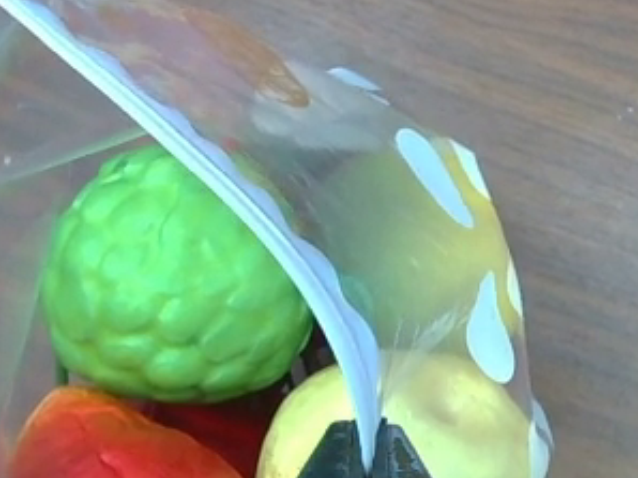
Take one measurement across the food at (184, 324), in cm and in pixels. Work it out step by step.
True size: about 6.7 cm
Edges: (69, 209), (250, 391)
Size in pixels = sqrt((250 - 69)^2 + (391 - 209)^2) = 257 px
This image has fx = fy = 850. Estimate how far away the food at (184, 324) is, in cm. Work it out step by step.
Depth = focal length * true size / size in pixels = 850 * 6.7 / 257 = 22.2 cm
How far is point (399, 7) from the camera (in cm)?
36.5
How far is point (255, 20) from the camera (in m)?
0.377
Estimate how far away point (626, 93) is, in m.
0.349
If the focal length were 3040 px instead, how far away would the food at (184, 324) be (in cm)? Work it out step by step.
Depth = focal length * true size / size in pixels = 3040 * 6.7 / 257 = 79.3 cm
